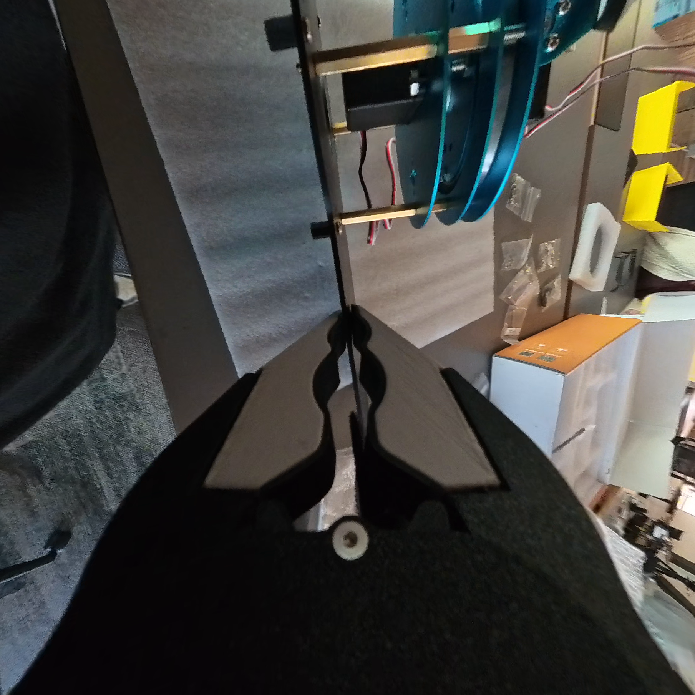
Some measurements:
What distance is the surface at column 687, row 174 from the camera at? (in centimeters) about 387.2 centimeters
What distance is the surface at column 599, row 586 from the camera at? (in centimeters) about 4.9 centimeters
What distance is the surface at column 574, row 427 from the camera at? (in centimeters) about 45.4 centimeters
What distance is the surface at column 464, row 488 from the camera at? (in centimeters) about 6.3 centimeters
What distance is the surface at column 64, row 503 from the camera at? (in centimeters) about 108.2 centimeters
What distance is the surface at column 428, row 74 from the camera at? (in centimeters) about 10.3 centimeters
